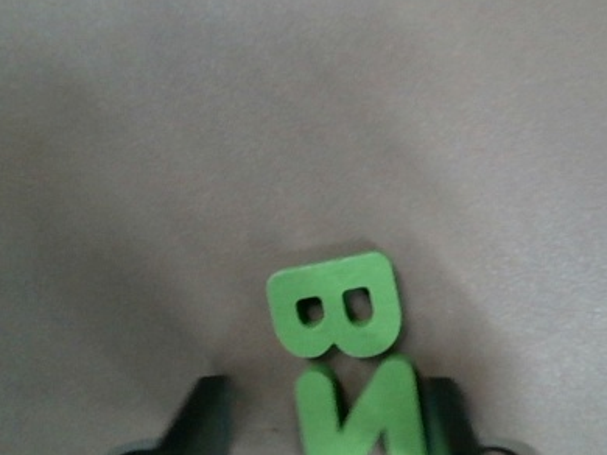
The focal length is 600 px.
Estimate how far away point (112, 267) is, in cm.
15.6
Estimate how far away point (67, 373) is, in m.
0.157
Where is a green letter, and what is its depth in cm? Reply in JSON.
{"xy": [386, 409], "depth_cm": 14.5}
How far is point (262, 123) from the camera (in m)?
0.154
